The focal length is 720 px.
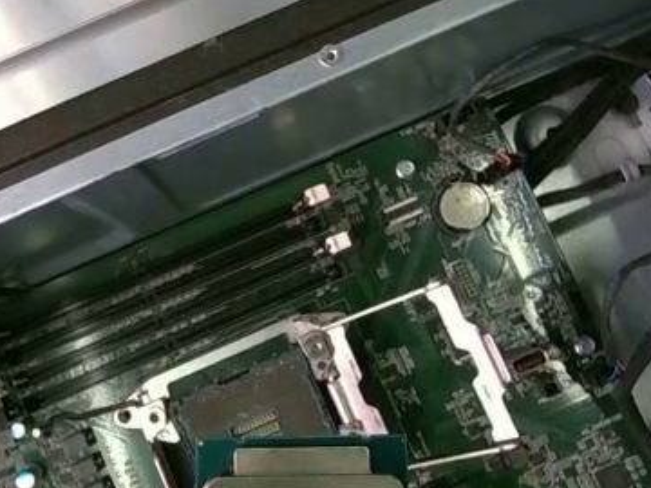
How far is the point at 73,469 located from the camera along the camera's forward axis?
0.278 m

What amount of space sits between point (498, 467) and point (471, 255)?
8.5cm

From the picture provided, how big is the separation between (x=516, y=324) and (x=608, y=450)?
0.061 meters

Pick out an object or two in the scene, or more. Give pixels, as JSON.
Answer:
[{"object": "cpu cover", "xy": [476, 367]}]

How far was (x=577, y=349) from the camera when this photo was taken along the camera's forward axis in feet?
0.985

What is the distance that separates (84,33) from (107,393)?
6.41 inches

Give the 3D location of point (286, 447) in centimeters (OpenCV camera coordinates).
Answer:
(-0.8, 4.2, 15.0)

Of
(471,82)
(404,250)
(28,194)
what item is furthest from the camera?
(404,250)

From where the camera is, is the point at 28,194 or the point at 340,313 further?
the point at 340,313

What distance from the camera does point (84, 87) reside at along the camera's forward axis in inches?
12.38

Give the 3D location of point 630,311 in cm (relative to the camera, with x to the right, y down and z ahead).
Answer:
(12.8, 2.8, 31.6)

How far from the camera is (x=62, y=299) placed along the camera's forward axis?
0.287 metres

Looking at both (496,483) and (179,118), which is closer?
(179,118)

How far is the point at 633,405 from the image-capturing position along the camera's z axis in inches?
11.44

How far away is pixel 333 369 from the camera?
28.7 cm

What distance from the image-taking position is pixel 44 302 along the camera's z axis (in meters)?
0.286

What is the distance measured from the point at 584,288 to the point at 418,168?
8.8 cm

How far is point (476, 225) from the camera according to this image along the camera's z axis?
298 millimetres
